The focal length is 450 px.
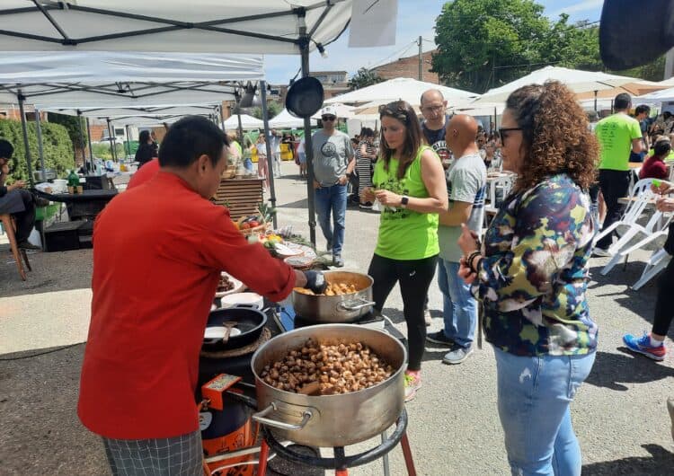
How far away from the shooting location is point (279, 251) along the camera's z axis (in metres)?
3.08

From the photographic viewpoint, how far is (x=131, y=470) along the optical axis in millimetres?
1527

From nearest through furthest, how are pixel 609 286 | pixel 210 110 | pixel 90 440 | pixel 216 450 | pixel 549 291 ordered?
pixel 549 291 < pixel 216 450 < pixel 90 440 < pixel 609 286 < pixel 210 110

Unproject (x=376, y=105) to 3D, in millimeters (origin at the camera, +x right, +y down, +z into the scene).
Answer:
(1112, -3685, 12633)

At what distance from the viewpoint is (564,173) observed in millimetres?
1543

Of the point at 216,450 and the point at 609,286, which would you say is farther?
the point at 609,286

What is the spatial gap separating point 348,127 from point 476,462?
77.8 ft

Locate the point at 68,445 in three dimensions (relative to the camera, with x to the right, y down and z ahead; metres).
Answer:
(-1.69, 1.31, 2.87)

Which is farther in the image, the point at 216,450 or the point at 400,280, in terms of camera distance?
the point at 400,280

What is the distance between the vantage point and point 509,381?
1658 mm

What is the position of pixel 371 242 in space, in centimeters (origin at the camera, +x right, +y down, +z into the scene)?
(58, 8, 762)

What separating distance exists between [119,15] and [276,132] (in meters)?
27.3

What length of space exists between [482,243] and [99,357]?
140 centimetres

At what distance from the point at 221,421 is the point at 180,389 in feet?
2.53

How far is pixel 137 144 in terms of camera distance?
2822 cm

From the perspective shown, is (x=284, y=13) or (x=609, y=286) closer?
(x=284, y=13)

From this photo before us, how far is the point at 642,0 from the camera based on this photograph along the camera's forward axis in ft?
4.58

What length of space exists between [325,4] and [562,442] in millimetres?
3377

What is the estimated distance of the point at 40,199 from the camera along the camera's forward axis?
22.8ft

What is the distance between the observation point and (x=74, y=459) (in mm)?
2734

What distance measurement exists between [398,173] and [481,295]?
4.67 feet

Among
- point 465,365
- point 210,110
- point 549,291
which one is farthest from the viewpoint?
point 210,110

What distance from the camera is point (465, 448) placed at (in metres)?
2.73
